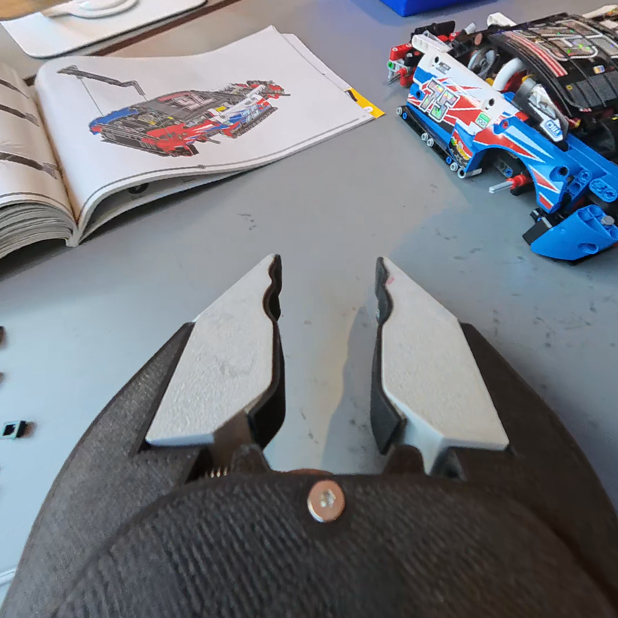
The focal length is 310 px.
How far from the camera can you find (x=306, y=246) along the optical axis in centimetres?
20.7

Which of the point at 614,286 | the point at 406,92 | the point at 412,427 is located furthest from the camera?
the point at 406,92

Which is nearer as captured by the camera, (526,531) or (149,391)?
(526,531)

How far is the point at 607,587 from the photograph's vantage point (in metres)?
0.044

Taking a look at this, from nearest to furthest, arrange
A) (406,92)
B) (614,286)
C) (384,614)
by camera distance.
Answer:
1. (384,614)
2. (614,286)
3. (406,92)

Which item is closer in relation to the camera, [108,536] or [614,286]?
[108,536]

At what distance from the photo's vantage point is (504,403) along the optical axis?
0.068m

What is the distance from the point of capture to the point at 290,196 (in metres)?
0.227

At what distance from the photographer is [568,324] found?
0.551ft

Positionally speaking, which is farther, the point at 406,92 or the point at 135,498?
the point at 406,92

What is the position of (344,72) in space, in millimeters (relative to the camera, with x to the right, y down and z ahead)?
(38, -244, 293)

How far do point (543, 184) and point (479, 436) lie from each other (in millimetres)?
172

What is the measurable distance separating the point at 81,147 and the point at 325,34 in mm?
289

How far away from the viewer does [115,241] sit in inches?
8.70

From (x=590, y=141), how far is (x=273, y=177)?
20.9 cm

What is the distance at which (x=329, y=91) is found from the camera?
0.278m

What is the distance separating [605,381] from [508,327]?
0.170 feet

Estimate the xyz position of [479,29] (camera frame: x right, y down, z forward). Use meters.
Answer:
(0.197, -0.324, 0.314)

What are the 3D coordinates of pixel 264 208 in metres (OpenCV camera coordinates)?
(-0.032, -0.076, 0.224)

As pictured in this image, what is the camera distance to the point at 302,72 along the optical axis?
0.293 m

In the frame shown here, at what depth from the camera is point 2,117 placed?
0.214 meters

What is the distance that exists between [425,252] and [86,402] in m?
0.214
